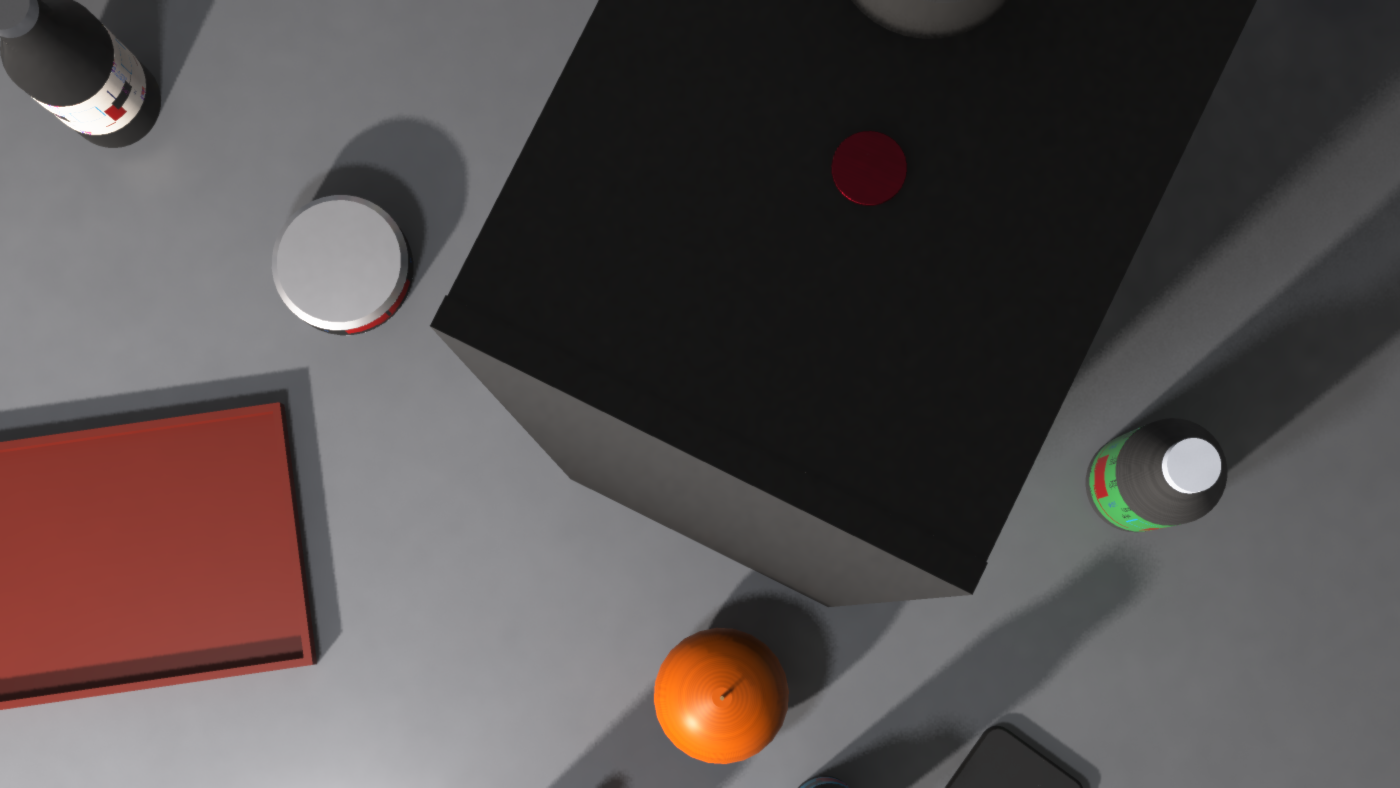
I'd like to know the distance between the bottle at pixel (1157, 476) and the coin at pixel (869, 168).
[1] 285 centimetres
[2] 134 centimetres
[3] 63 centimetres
[3]

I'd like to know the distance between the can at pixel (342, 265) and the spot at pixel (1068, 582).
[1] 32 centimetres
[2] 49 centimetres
[2]

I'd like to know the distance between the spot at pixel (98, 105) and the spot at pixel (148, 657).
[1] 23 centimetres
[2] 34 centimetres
[2]

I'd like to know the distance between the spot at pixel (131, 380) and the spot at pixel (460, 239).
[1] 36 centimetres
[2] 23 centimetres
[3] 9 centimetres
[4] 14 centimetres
[2]

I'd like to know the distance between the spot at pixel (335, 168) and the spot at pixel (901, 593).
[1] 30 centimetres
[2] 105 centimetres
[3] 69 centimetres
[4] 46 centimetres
[3]

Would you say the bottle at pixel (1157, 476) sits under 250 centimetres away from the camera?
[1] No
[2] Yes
[2]

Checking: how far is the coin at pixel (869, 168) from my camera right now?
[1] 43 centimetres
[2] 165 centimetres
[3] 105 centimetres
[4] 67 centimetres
[4]

